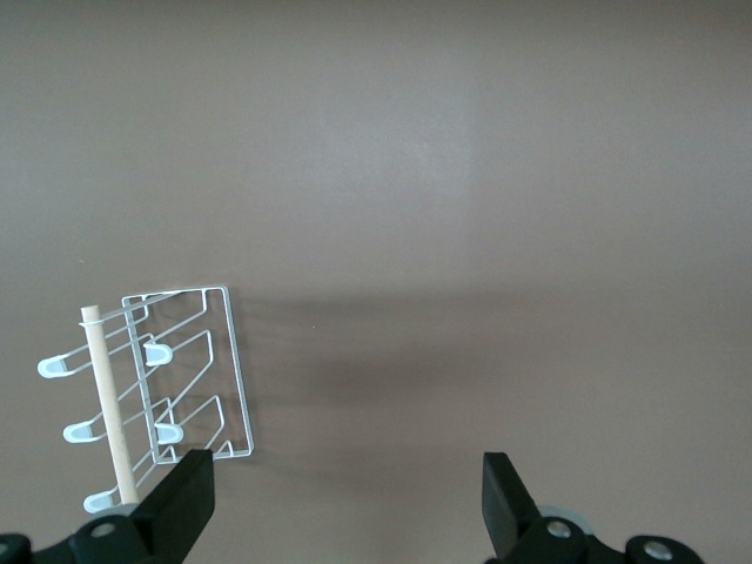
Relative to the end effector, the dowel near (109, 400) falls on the left.
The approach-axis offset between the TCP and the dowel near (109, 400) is 25 centimeters.
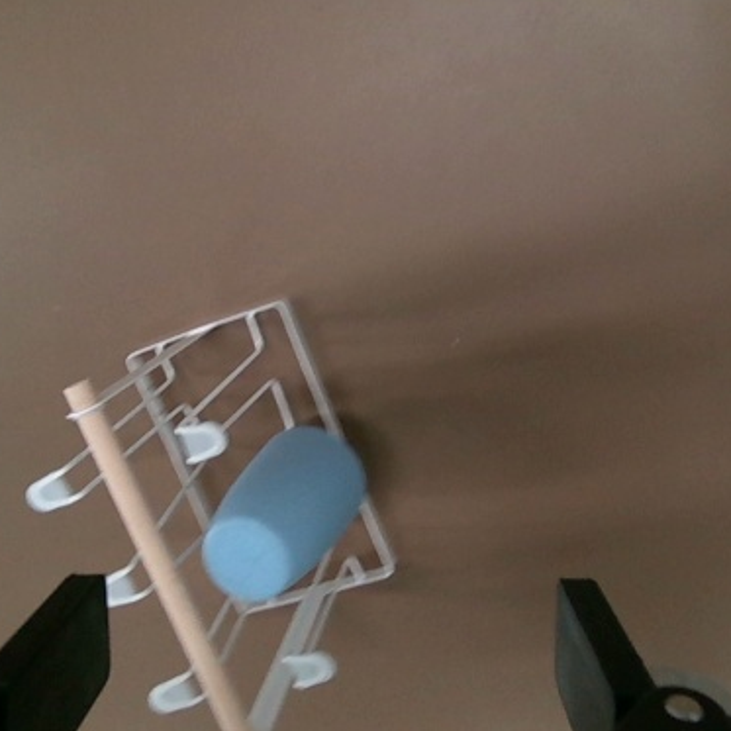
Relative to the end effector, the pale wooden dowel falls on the left.
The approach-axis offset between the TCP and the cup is 26 centimeters.
